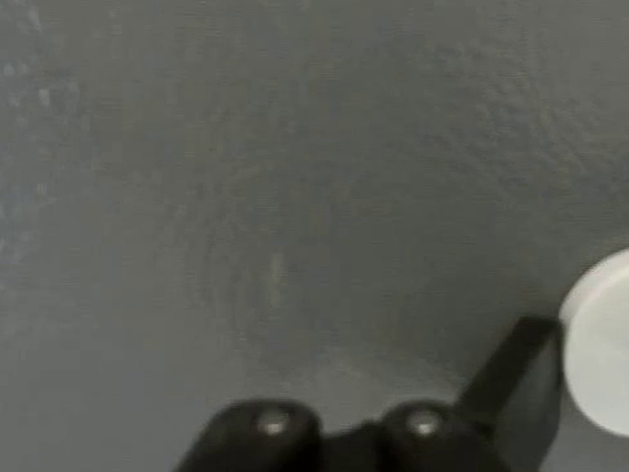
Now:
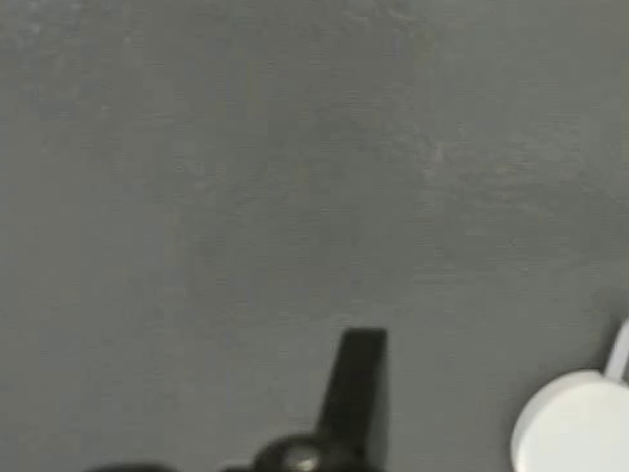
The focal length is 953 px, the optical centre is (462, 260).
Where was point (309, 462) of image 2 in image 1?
on the gripper
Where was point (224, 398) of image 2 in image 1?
out of view
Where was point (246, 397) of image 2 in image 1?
out of view
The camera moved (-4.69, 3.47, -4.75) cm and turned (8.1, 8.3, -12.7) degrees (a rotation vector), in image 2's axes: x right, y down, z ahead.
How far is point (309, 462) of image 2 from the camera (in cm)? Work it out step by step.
Same point in image 1: it moves with the camera, so can't triangulate
Depth ≈ 11.5 cm
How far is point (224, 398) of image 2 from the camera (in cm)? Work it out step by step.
Same point in image 1: out of view, so can't triangulate
Depth ≈ 19.6 cm
